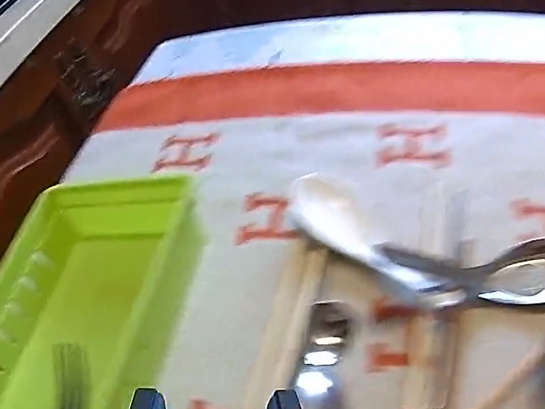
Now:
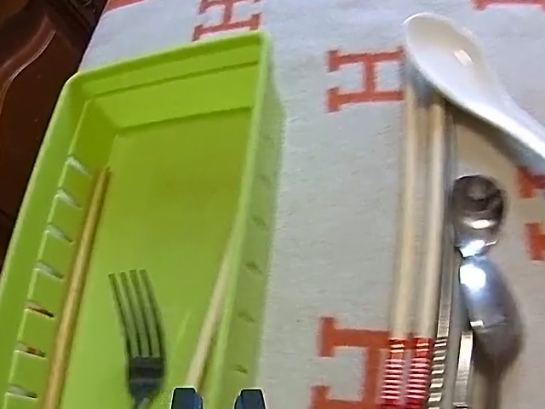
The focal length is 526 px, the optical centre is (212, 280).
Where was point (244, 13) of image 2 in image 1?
[198, 153]
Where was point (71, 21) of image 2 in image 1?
[74, 130]
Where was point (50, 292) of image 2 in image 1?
[4, 352]
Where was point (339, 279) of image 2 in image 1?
[214, 373]
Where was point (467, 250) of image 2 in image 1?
[313, 360]
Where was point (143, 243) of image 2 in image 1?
[80, 327]
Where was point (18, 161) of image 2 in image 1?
[5, 247]
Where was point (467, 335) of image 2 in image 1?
out of view
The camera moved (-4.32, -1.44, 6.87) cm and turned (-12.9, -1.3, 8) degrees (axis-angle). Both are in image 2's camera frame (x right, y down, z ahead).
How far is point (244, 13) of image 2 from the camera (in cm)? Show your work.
Same point in image 1: (198, 153)
Lens distortion: too large to triangulate
Depth by eye ≈ 30.2 cm
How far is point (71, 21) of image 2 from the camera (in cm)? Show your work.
Same point in image 1: (74, 130)
Lens distortion: too large to triangulate
Depth by eye ≈ 52.8 cm
